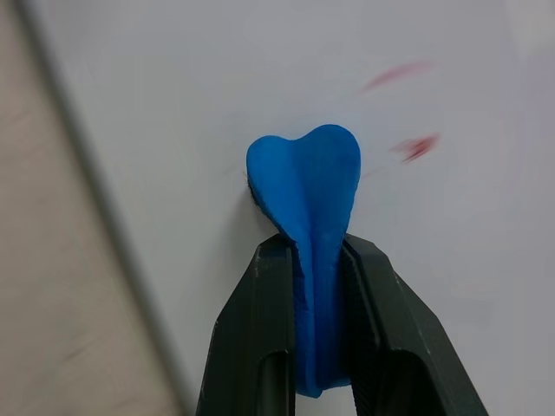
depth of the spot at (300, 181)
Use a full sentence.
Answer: The camera sees the spot at (300, 181) at a depth of 9.8 cm.
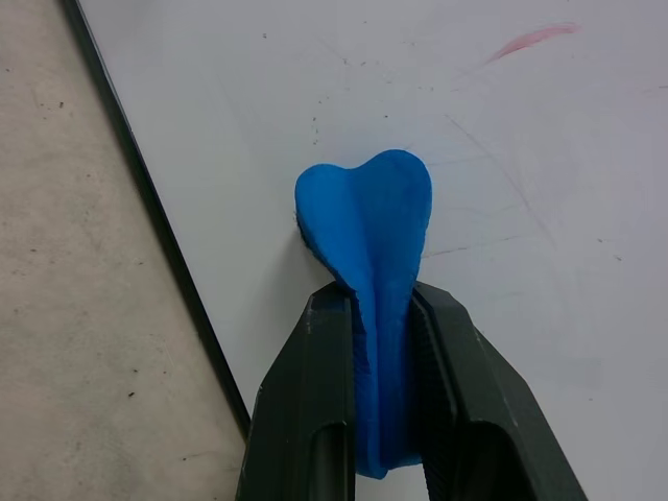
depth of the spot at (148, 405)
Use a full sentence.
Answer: The camera sees the spot at (148, 405) at a depth of 11.5 cm.
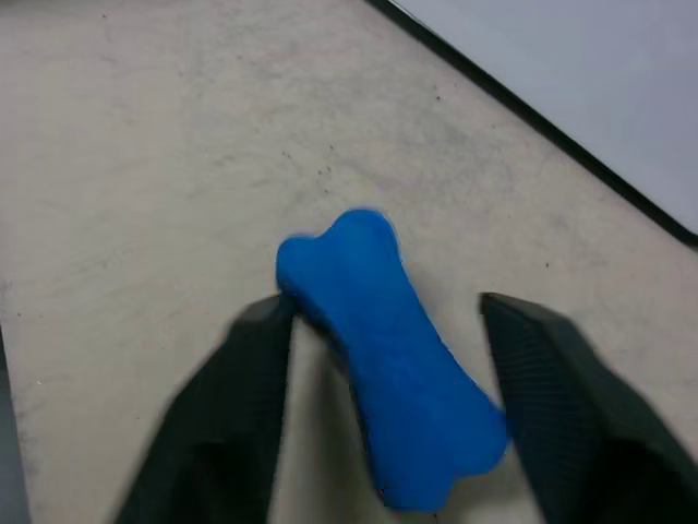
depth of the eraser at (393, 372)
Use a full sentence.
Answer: The camera sees the eraser at (393, 372) at a depth of 10.0 cm.
